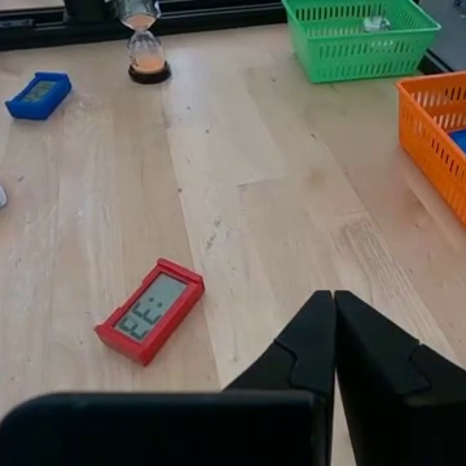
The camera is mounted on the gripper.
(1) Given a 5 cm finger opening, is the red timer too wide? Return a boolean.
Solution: false
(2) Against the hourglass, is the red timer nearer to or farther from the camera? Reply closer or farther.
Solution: closer
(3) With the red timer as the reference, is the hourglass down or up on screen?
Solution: up
